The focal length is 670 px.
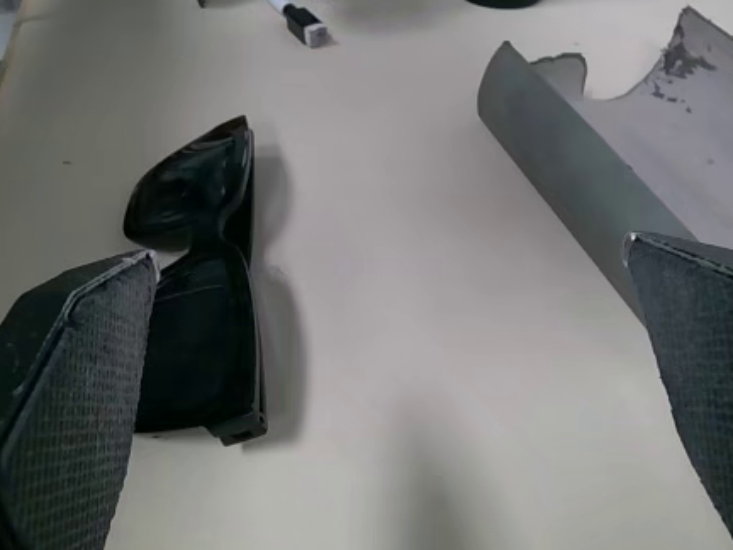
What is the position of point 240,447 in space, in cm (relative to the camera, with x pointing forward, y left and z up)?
(19.2, 3.5, -4.8)

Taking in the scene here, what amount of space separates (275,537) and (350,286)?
91mm

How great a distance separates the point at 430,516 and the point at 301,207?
5.17 inches

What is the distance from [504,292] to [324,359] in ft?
0.225

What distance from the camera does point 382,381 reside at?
0.687 ft

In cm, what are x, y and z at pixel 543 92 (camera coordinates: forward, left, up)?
(27.1, -7.2, 7.4)

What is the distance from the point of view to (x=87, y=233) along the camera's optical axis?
25.2 cm

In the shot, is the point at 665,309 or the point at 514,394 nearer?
the point at 665,309

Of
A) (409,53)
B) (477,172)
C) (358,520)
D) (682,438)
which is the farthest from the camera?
(409,53)

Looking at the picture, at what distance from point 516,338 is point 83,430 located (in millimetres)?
171

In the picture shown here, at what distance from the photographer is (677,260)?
8.9cm

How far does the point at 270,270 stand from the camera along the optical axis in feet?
0.791

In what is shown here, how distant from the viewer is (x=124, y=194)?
0.269 meters

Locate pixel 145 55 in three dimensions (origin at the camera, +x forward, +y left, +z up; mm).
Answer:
(349, 119, 119)

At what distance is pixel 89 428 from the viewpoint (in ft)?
0.240

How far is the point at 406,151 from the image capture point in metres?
0.296

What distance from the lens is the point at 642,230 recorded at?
0.755 ft

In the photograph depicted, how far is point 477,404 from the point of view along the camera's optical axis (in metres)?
0.205

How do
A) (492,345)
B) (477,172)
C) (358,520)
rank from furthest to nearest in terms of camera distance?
(477,172), (492,345), (358,520)

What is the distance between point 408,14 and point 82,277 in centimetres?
35.7

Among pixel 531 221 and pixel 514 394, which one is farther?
pixel 531 221

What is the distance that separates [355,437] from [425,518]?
29 millimetres

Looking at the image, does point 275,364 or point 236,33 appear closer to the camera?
point 275,364
